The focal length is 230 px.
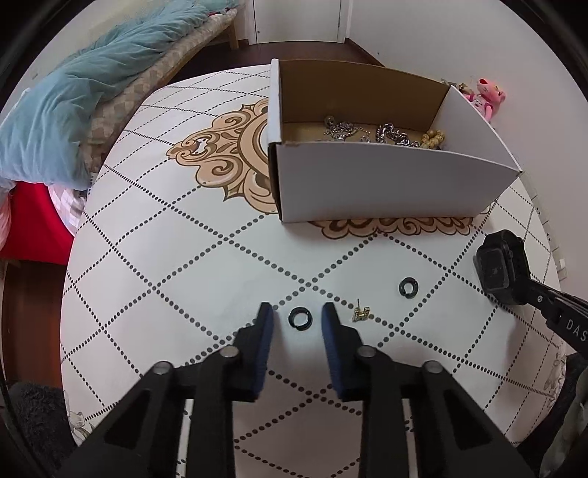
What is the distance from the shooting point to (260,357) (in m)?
0.080

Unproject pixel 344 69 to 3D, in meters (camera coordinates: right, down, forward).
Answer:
(0.042, -0.153, 0.142)

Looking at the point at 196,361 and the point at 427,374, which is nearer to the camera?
the point at 427,374

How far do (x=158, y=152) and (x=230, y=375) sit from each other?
222 mm

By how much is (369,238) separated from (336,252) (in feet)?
0.086

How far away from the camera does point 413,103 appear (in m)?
0.168

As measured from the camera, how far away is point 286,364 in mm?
117

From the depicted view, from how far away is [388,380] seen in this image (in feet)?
0.204

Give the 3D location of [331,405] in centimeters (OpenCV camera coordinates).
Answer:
(2.0, 8.9, 10.7)

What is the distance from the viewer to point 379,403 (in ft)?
0.175

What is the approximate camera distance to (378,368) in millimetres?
69

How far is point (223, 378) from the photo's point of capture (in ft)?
0.209

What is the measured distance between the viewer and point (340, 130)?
0.191 metres

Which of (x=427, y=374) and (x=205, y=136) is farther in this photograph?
(x=205, y=136)

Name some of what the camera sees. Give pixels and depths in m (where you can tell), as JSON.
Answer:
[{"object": "box", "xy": [386, 184], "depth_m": 0.116}, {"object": "table", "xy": [176, 265], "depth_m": 0.139}, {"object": "black ring", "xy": [301, 317]}]

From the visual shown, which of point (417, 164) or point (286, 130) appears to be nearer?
point (417, 164)

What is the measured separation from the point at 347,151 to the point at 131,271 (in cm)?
16.4

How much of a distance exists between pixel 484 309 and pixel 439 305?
0.161 ft
